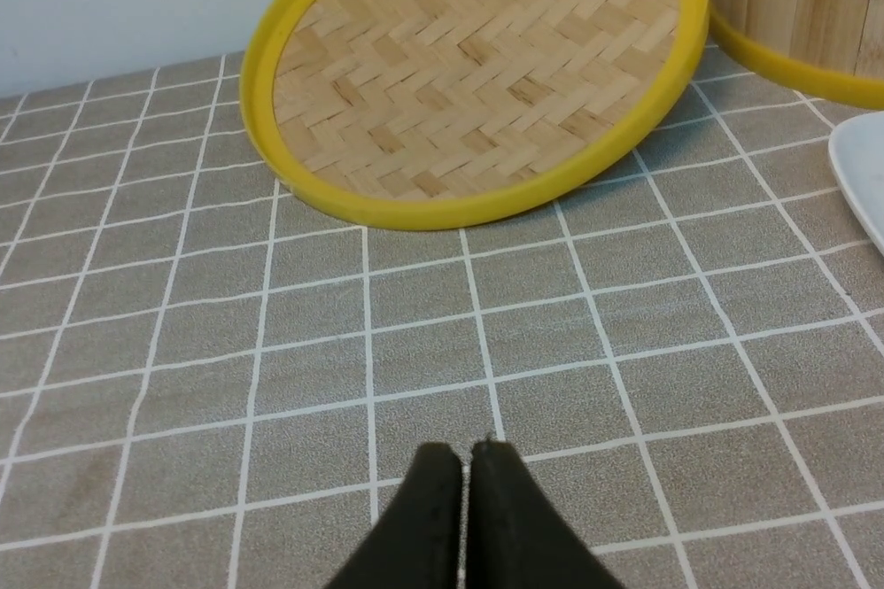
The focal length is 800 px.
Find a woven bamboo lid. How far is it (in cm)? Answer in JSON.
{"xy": [478, 88], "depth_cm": 44.9}
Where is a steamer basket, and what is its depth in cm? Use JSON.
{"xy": [833, 27], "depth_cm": 39.9}
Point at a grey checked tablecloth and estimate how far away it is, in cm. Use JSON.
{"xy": [143, 327], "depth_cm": 36.2}
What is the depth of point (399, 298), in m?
0.353
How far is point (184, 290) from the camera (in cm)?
37.8
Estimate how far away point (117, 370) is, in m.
0.343
